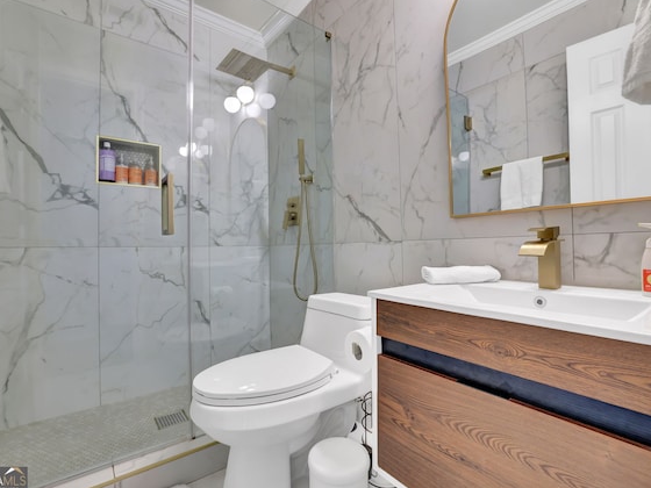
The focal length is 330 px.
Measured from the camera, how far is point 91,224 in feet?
5.31

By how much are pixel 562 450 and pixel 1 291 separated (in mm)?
1991

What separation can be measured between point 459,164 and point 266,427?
110 cm

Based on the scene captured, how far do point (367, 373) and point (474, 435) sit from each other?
57cm

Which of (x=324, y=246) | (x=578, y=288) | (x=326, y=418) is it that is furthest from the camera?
(x=324, y=246)

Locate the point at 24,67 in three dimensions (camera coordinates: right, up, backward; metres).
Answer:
(-1.32, 0.77, -1.47)

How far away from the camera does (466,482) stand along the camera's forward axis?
69 cm

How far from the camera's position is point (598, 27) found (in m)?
0.91

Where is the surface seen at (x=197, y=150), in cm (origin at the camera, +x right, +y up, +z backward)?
(-66, 48, -173)

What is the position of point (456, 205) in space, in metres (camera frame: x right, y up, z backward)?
(0.48, 0.14, -1.23)

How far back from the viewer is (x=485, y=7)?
1156mm

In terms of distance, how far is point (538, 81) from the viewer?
104cm

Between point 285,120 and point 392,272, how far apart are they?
107cm

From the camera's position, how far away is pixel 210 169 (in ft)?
5.86

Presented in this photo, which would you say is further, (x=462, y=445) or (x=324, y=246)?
(x=324, y=246)

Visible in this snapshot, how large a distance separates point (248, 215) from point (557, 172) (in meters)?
1.45

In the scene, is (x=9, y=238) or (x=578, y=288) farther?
(x=9, y=238)

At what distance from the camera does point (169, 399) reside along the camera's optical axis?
164 cm

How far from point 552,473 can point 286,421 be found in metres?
0.69

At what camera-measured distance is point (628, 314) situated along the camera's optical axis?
0.73m

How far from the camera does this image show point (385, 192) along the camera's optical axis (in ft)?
4.96

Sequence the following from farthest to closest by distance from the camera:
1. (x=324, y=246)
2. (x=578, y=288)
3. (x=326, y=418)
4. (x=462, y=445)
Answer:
1. (x=324, y=246)
2. (x=326, y=418)
3. (x=578, y=288)
4. (x=462, y=445)
